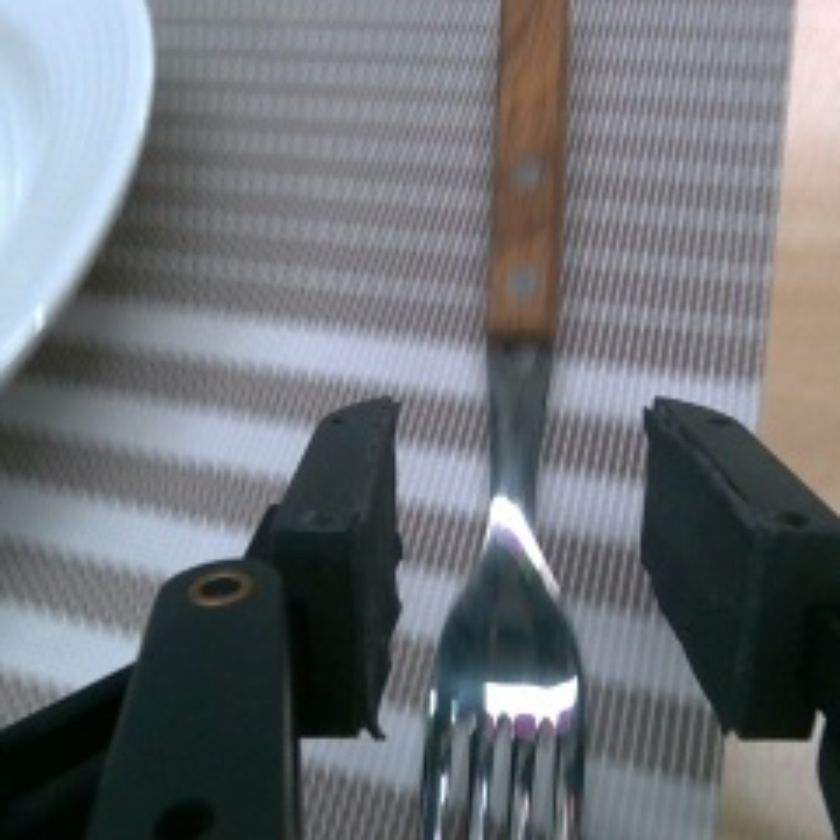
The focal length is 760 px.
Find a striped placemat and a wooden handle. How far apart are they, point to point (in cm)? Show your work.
Striped placemat: pixel (274, 306), depth ≈ 16.4 cm
Wooden handle: pixel (537, 85), depth ≈ 16.5 cm
Gap in the image plane ≈ 7.5 cm
Depth gap = 16.5 - 16.4 = 0.1 cm
Straight-line distance = sqrt(gap in the image plane^2 + depth gap^2) = sqrt(7.5^2 + 0.1^2) = 7.5 cm
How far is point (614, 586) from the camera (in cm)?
12.6
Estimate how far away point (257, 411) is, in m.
0.152
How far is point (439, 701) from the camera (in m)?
0.101
